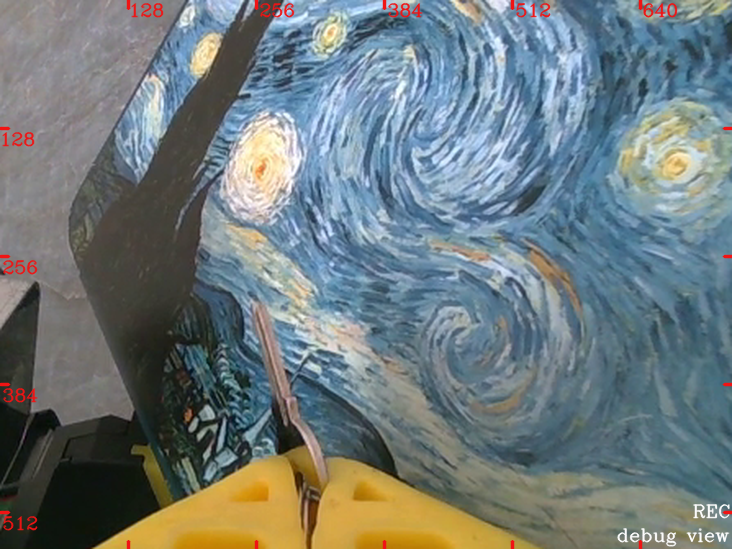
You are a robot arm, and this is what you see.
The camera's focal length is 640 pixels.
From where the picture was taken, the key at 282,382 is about 0.11 meters away.
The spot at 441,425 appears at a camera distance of 0.09 meters.
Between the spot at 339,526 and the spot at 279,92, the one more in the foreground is the spot at 339,526.
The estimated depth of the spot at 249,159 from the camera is 0.13 meters.
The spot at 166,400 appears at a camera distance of 0.13 meters.
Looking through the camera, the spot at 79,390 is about 0.29 meters away.
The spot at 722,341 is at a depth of 0.07 meters.
